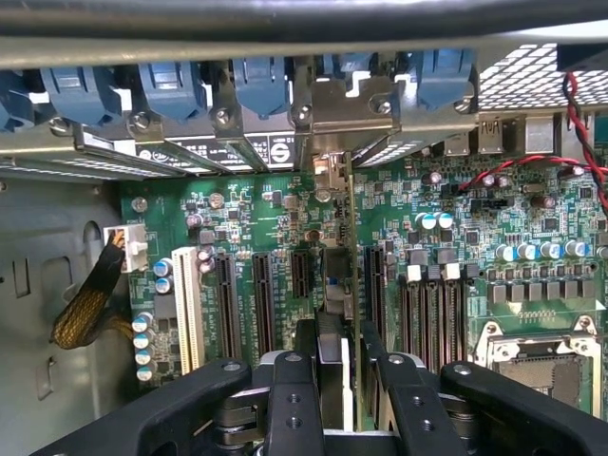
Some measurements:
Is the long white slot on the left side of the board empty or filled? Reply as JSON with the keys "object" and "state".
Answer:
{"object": "long white slot", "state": "empty"}
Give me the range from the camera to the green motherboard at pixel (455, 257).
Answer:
The green motherboard at pixel (455, 257) sits about 21.0 centimeters away.
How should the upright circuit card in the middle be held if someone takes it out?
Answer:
By its edges, without bending it.
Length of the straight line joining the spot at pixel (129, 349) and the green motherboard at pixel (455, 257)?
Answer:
I'd say 19.3 centimeters.
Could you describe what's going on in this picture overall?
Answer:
A black gripper reaches into an open metal computer case, with its fingers around a circuit card standing upright over a green motherboard. The board has several expansion slots and small components, and blue plastic clips line the case above it. A bundled cable is plugged in on the left, and red and black wires hang at the upper right.
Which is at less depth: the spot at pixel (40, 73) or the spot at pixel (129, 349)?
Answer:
The spot at pixel (40, 73) is closest.
